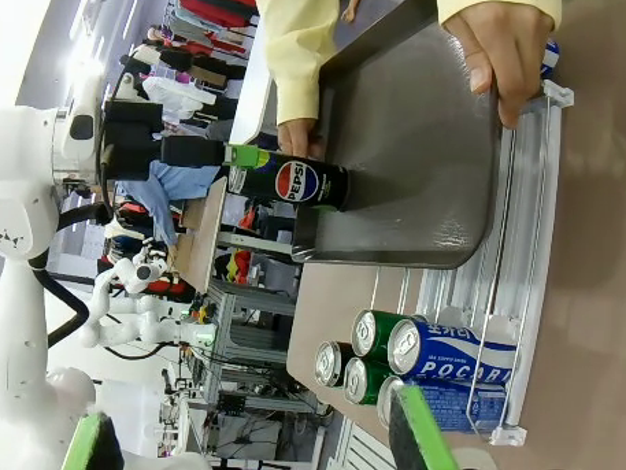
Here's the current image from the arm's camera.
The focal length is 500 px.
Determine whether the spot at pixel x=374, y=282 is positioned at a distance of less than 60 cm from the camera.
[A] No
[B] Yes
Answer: A
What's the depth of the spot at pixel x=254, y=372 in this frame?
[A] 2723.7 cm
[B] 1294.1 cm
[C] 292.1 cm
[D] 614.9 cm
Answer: C
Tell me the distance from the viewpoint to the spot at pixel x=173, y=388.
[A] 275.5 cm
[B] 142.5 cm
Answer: A
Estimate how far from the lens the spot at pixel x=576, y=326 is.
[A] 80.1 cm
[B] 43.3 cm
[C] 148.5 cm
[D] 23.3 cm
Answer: B
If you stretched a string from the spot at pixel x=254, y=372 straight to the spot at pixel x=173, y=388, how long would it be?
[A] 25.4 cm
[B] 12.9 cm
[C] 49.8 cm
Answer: C
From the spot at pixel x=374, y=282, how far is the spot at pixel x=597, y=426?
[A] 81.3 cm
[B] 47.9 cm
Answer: B
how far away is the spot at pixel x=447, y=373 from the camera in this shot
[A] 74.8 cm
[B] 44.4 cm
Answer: B
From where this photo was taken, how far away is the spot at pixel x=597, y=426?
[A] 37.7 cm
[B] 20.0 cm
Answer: A
